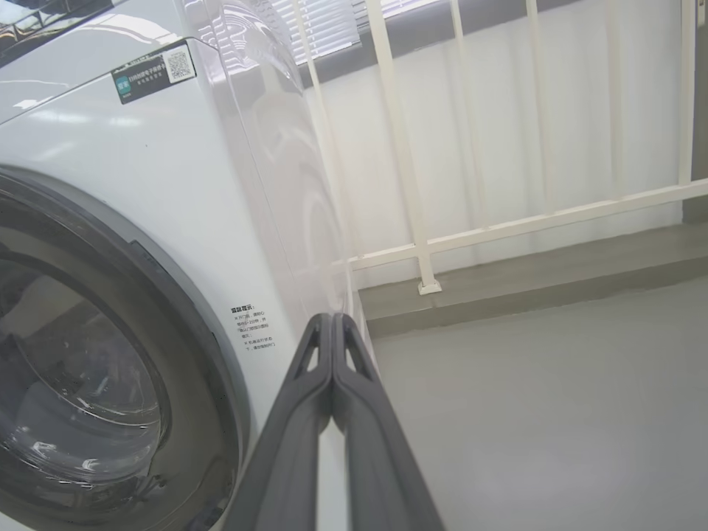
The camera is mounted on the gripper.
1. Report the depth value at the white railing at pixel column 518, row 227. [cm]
104.9
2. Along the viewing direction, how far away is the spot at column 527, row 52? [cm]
95.5
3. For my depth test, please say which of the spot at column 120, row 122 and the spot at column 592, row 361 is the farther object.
spot at column 592, row 361
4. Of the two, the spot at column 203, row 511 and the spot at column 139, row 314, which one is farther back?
spot at column 203, row 511
